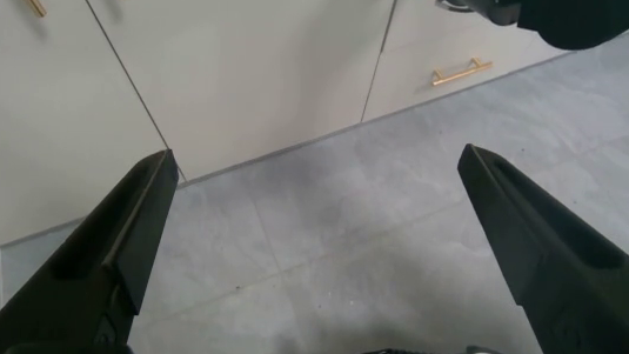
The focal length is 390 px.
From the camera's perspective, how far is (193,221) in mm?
852

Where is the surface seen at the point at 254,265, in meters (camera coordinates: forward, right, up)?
(0.815, -0.131, -0.189)

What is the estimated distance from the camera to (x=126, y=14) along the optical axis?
0.414 m

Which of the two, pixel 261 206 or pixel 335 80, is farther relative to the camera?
pixel 261 206

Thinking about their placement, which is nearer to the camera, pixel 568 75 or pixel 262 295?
pixel 262 295

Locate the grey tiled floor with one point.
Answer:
(268,244)

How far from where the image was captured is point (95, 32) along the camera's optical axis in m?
0.414

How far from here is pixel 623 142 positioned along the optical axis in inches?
39.89

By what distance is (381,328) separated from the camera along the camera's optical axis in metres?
0.769

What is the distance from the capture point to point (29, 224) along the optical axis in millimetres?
669

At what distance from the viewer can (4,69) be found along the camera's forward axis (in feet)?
1.319

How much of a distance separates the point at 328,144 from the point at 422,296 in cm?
41.6

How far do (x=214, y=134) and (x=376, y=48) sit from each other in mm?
325

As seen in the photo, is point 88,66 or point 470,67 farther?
point 470,67

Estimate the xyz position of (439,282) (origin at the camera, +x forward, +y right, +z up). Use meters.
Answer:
(0.818, 0.260, -0.222)

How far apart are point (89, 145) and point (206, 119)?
18.5 cm

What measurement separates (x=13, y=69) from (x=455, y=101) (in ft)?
3.151

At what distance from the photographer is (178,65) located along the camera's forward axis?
0.510m
